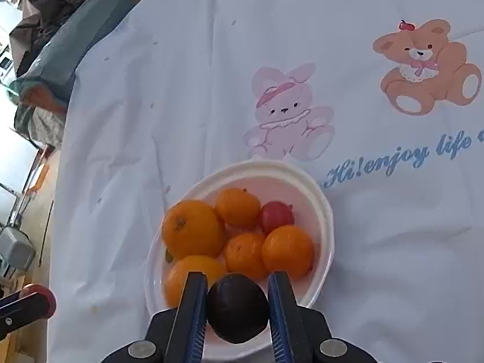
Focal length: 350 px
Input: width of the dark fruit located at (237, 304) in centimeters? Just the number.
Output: 2.1
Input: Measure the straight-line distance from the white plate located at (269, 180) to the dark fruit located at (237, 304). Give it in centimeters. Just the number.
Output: 24.5
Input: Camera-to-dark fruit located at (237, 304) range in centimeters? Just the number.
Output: 11.0
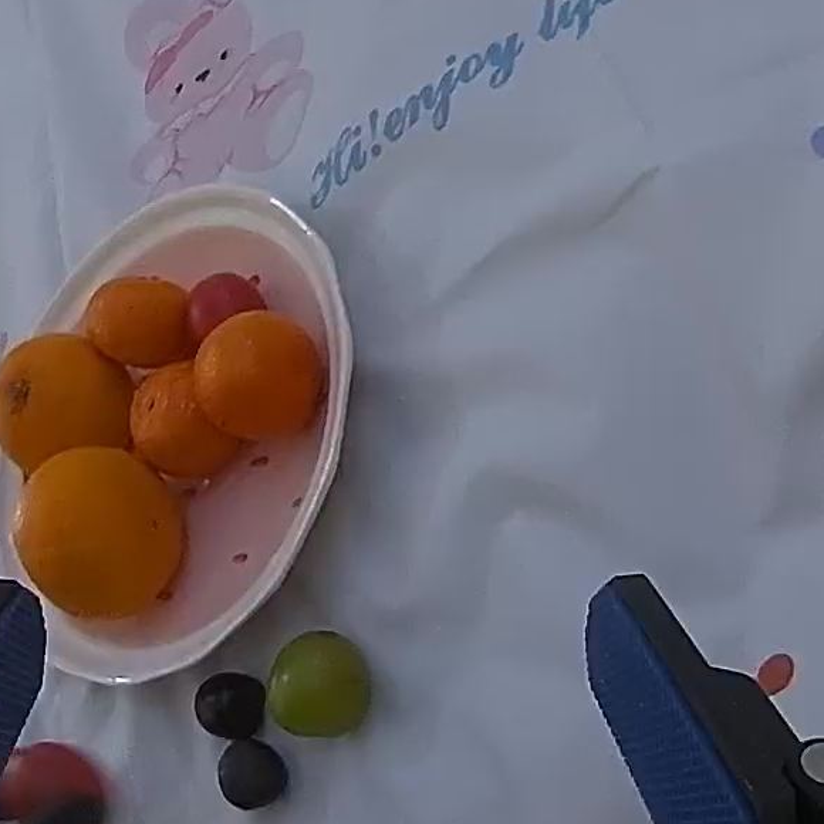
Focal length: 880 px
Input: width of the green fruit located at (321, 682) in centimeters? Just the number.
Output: 3.1
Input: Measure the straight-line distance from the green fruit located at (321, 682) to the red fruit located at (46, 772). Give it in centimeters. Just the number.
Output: 8.4
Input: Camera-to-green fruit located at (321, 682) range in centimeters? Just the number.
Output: 24.6
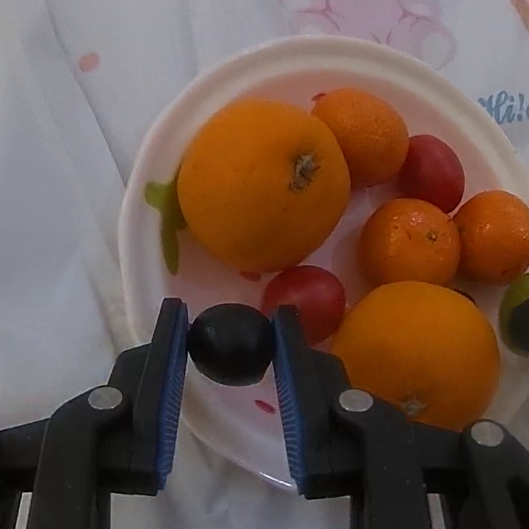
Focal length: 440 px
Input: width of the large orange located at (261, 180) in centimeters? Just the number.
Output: 5.7
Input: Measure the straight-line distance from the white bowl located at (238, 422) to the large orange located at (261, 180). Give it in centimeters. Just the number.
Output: 8.2
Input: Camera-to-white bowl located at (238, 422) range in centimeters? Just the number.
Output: 13.8
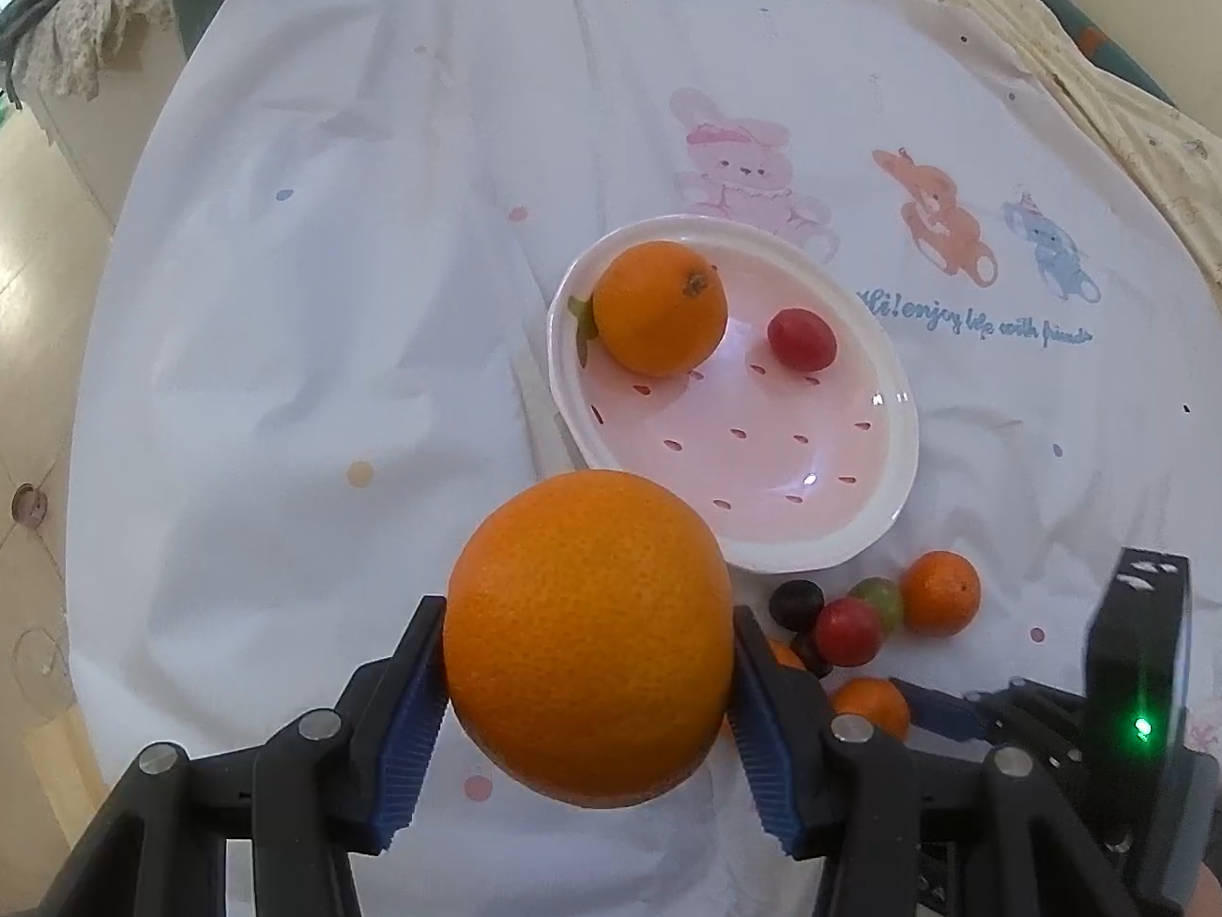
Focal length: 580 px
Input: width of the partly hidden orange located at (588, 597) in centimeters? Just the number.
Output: 5.1
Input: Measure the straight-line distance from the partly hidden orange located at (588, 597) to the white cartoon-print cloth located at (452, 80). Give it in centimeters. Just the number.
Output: 37.1
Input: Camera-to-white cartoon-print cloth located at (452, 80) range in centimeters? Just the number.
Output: 31.6
